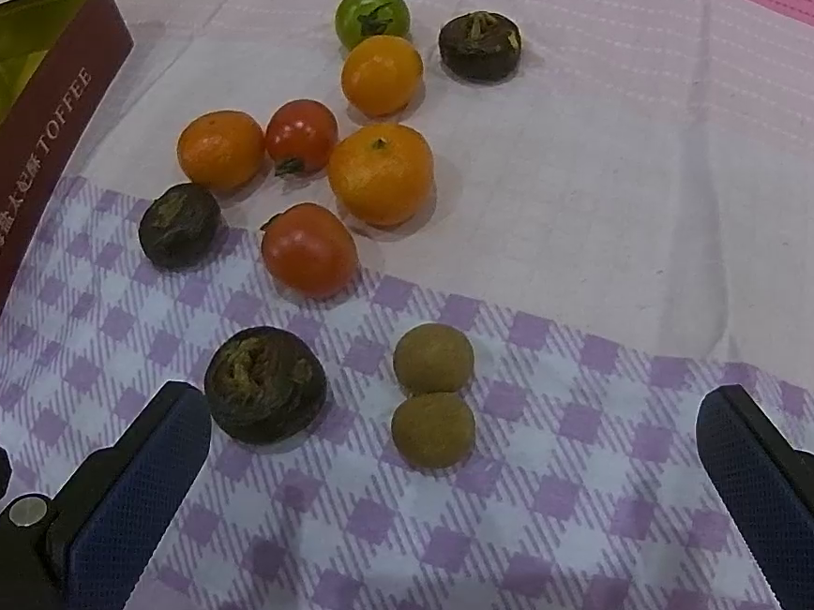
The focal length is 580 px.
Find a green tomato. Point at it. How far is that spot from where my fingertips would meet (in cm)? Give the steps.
Where the fingertips would meet: pixel (455, 379), depth: about 12.9 cm
Green tomato: pixel (372, 16), depth: about 26.8 cm
Forward = object depth - fingertip depth = 26.8 - 12.9 = 13.9 cm
Right of the fingertips: about -3.9 cm
Down from the fingertips: about -13.6 cm
Distance = sqrt(forward^2 + right^2 + down^2) = sqrt(13.9^2 + (-3.9)^2 + (-13.6)^2) = 19.8 cm
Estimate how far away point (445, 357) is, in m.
0.175
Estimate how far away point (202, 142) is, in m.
0.223
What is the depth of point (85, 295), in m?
0.214
